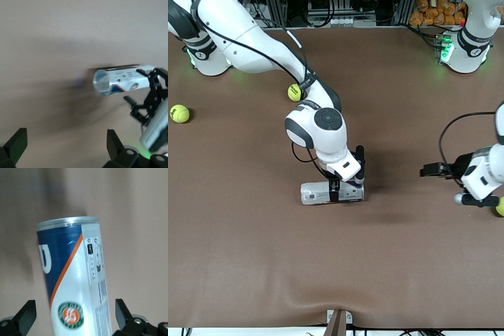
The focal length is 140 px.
[request] If you want to line up with the can near [119, 79], is it a left or a right move?
[reply] right
[request] In the wrist-mounted camera's picture, how far above or below the tool's aim does the can near [119, 79] appear? Give it in centimetres.
[reply] up 6.1
[request] fingertips to the can near [119, 79], forward component along the approach axis only? Give it in centimetres.
[reply] 19.4
